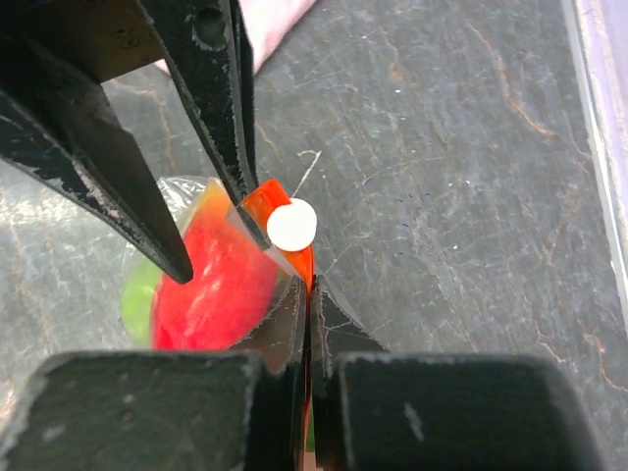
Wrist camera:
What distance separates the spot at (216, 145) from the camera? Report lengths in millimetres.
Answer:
Maybe 106mm.
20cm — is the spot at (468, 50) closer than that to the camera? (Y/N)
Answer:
N.
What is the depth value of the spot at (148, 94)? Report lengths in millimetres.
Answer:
About 373mm from the camera.
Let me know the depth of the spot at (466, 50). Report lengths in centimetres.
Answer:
Roughly 46.7cm from the viewpoint.
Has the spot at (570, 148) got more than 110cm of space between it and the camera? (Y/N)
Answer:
N.
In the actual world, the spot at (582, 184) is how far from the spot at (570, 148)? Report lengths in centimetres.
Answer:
Looks like 4.9cm.
